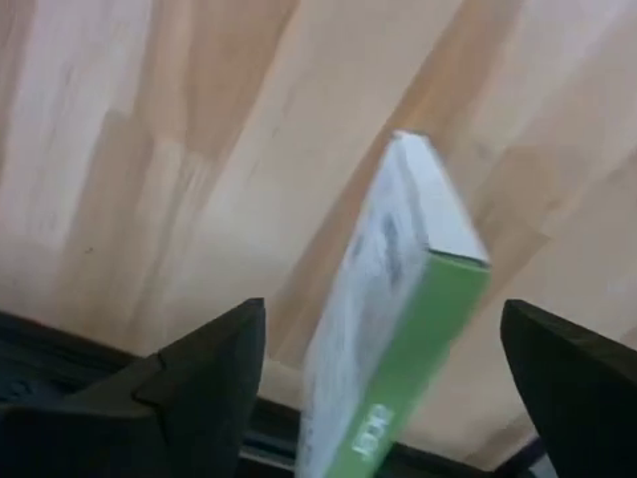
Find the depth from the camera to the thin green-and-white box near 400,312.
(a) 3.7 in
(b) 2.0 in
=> (a)
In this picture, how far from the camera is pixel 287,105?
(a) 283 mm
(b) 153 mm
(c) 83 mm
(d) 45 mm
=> (b)
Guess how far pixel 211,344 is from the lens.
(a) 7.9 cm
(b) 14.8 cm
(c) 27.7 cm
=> (a)
